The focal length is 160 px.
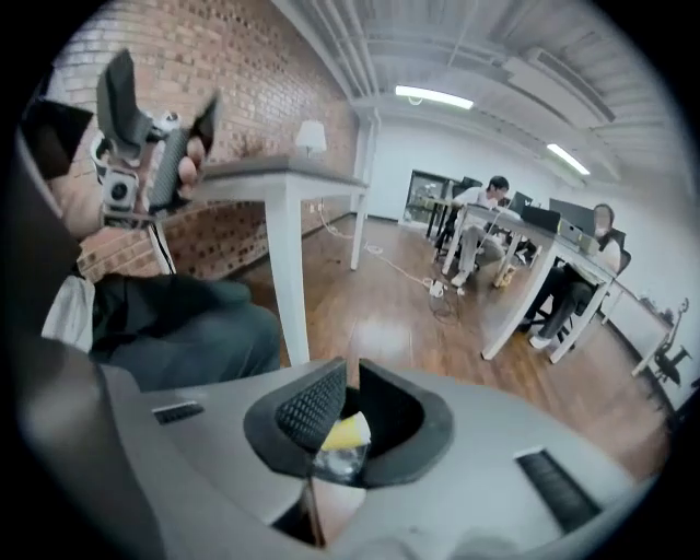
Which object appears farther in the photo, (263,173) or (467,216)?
(467,216)

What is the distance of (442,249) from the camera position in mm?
2205

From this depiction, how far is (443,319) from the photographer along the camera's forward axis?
1.05 metres

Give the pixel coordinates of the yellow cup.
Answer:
(345, 435)

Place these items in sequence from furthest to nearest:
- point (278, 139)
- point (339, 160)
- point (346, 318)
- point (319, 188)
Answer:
point (339, 160), point (278, 139), point (346, 318), point (319, 188)

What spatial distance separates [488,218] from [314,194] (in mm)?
1242

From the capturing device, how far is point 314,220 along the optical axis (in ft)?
7.71

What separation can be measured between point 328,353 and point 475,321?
1087 mm

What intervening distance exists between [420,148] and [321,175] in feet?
13.32

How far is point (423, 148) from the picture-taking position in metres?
2.95

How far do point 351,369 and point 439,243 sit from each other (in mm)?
2023

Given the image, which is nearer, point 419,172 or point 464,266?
point 464,266

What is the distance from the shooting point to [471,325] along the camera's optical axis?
3.316 ft

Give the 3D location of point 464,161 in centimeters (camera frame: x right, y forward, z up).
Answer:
(254.2, 282.8, 261.9)

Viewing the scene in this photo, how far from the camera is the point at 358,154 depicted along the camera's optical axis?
3.41 metres

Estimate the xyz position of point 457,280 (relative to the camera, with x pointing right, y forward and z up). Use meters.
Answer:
(1.069, 1.495, -0.033)

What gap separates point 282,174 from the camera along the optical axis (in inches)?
9.14

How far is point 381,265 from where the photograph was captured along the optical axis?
1719mm
